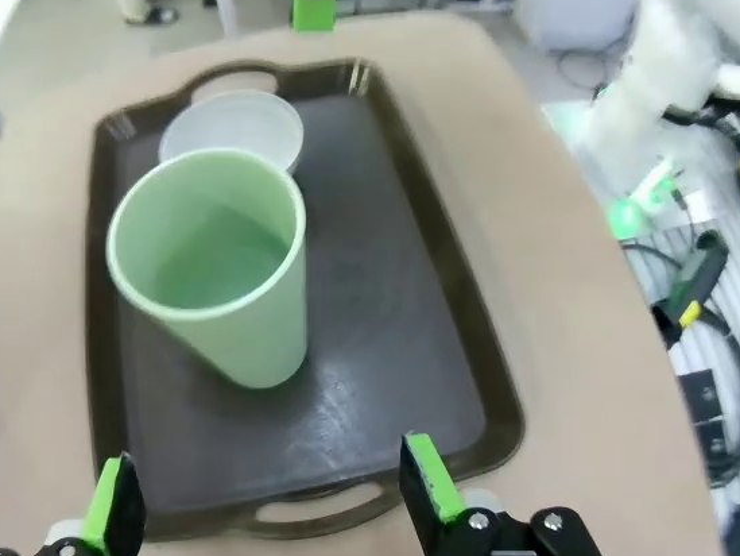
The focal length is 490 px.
40 centimetres of clearance, enough for the dark glossy tray?
=> Yep.
what depth is the white bowl at
Reply in plain English.
=> The distance between the lens and the white bowl is 40.7 centimetres.
Measure how far the pale green cup at <205, 254> and the white bowl at <256, 123> are from each other. Reply in plain English.
=> From the pale green cup at <205, 254> to the white bowl at <256, 123> it is 17.2 centimetres.
How much distance separates the camera from the dark glossy tray? Reply in plain English.
=> From where the picture was taken, the dark glossy tray is about 34.2 centimetres away.
